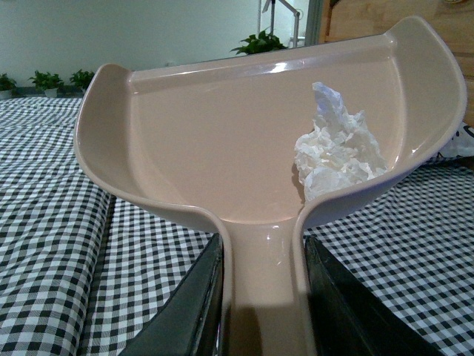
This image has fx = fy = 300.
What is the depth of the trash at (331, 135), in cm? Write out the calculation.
Physical size ≈ 4.0 cm
Edges: (294, 149), (366, 122)
Size in the image = √((366 − 294)² + (149 − 122)²) = 77 px
Depth = focal length × physical size ÷ size in the image = 300 × 4.0 ÷ 77 = 15.6 cm
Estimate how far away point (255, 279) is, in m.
0.091
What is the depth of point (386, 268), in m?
0.520
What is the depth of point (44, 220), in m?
0.494
